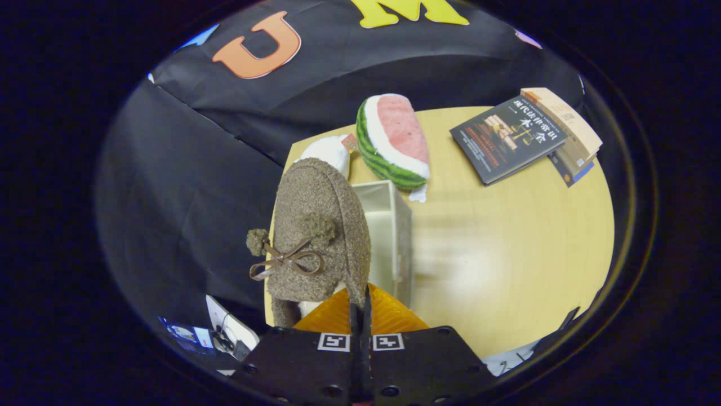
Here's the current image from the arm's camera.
[request] Can you measure the table at column 507, row 254 to the spot at column 470, row 97, in millimeters?
[reply] Approx. 607 mm
[request] Need depth of the spot at column 506, row 223 from the camera. (in millimeters)
[reply] Approx. 295 mm
[request] From the spot at column 308, row 155, how far is the spot at column 378, row 213, in millimeters?
[reply] Approx. 233 mm
[request] Distance of the spot at column 351, row 293 from the lens, in millimeters?
[reply] Approx. 112 mm
[request] Distance of the table at column 507, row 254 from the lens, in millimeters?
[reply] Approx. 269 mm
[request] From the camera, how far is the spot at column 308, row 155, in millimeters?
[reply] Approx. 415 mm
